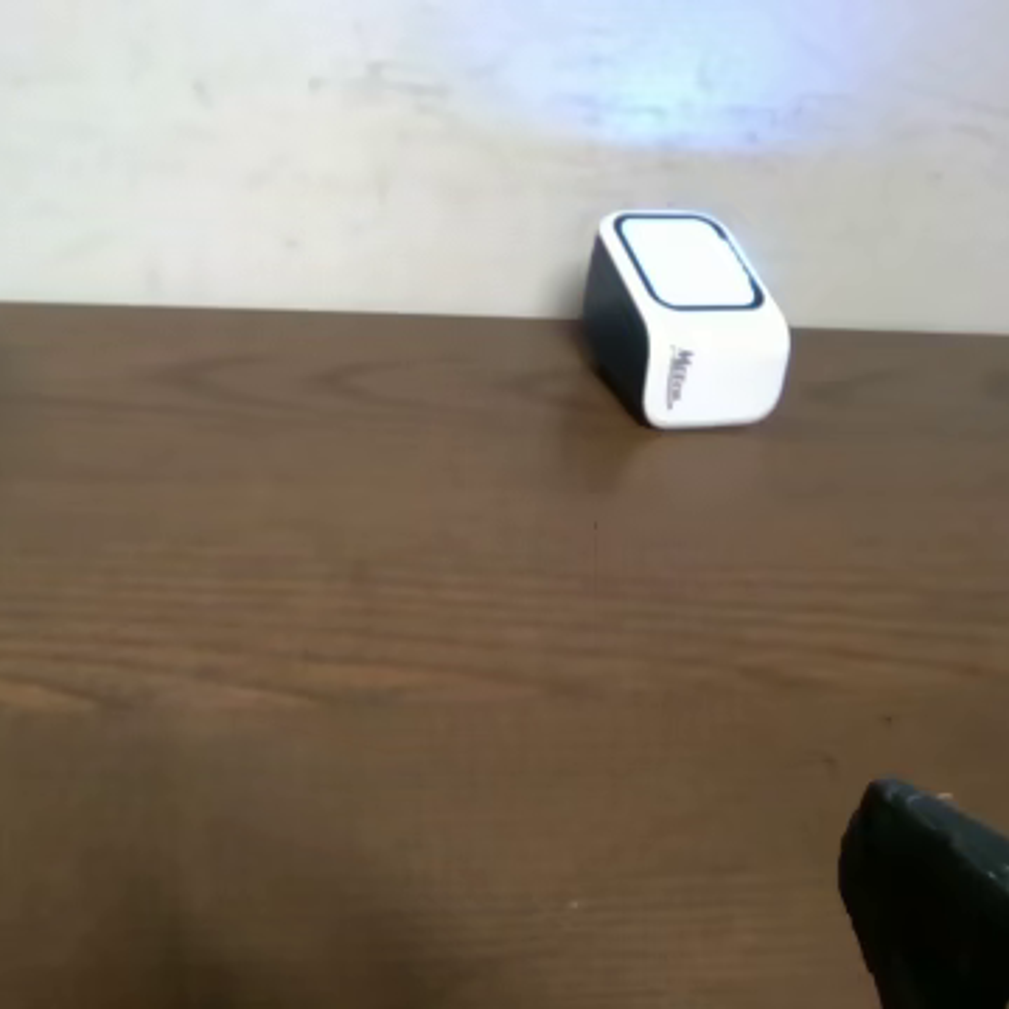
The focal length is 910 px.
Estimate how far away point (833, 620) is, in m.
0.385
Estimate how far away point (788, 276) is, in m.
0.635
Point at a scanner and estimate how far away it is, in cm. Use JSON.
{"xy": [688, 318], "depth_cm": 48.9}
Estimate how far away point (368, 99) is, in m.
0.544
